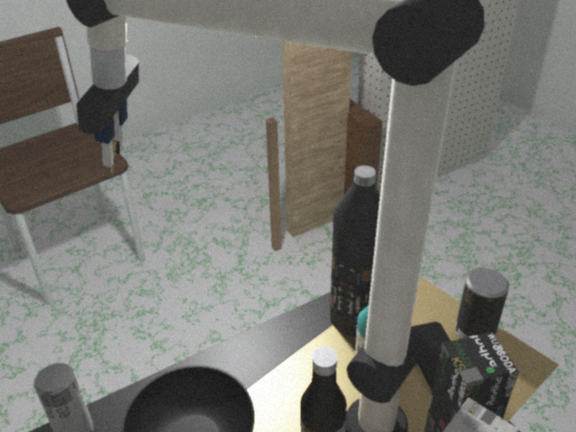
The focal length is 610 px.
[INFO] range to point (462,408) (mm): 704
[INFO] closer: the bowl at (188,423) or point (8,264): bowl at (188,423)
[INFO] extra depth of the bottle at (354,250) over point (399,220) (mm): 308
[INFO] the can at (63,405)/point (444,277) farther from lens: point (444,277)
